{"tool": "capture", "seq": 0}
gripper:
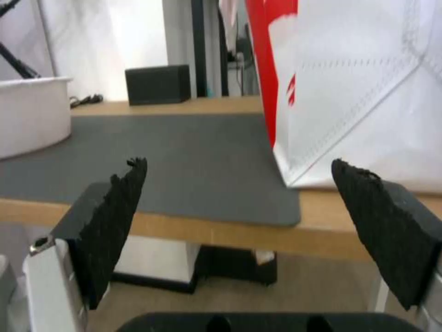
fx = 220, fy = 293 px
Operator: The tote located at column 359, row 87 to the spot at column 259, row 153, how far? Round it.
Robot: About 18 cm.
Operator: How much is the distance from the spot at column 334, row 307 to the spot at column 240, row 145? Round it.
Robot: About 106 cm.
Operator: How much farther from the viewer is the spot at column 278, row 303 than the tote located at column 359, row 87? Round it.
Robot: About 95 cm.
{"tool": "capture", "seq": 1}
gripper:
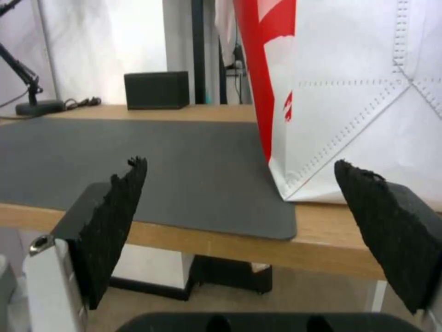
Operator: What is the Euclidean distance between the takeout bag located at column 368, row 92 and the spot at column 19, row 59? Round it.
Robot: About 129 cm.
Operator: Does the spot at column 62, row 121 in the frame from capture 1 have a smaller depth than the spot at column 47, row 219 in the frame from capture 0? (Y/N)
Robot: N.
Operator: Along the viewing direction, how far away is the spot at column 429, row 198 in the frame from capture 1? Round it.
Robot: About 21 cm.
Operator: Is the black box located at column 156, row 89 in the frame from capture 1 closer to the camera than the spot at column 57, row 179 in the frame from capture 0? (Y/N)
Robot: N.
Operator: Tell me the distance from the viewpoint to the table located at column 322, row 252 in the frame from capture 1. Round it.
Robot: About 20 cm.
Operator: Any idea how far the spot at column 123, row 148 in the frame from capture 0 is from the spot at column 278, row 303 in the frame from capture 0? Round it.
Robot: About 104 cm.
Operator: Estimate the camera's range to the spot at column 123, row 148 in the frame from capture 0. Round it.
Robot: About 43 cm.
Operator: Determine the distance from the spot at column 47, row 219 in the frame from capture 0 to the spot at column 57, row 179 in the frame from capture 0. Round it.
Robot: About 6 cm.
